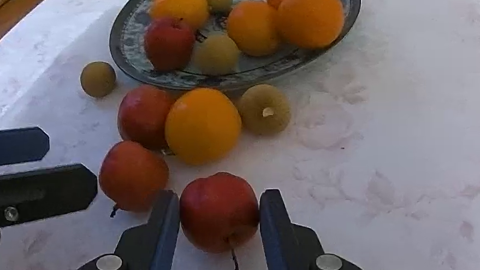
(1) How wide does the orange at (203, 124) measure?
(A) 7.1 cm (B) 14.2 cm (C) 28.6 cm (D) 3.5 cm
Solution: (D) 3.5 cm
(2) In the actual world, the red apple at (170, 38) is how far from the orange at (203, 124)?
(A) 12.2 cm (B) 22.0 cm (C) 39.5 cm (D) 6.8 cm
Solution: (D) 6.8 cm
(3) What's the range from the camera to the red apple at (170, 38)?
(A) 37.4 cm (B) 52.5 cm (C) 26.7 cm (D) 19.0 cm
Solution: (D) 19.0 cm
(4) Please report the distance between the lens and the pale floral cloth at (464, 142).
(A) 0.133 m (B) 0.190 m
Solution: (A) 0.133 m
